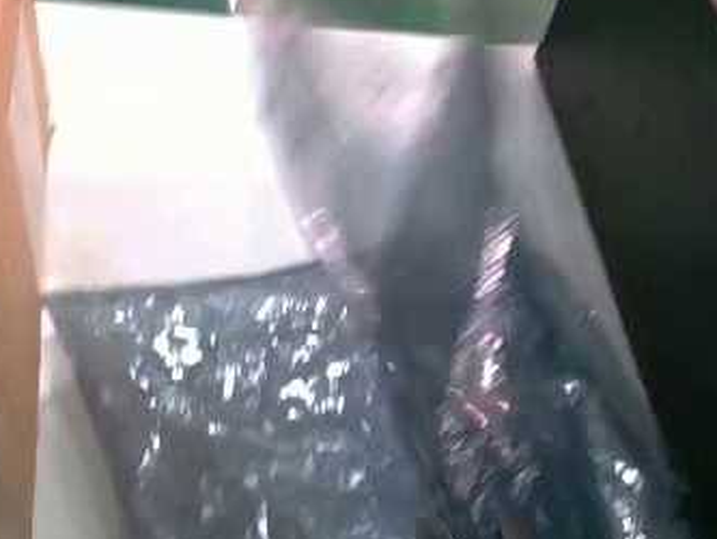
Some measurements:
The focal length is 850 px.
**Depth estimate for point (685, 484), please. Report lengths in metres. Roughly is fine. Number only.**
0.35

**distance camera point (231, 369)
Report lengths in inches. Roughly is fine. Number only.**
14

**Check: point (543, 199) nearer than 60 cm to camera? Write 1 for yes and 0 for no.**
1

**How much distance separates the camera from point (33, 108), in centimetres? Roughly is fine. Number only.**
32

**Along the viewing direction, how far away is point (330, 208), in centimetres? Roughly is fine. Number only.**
43

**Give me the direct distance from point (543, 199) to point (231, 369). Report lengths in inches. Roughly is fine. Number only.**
8

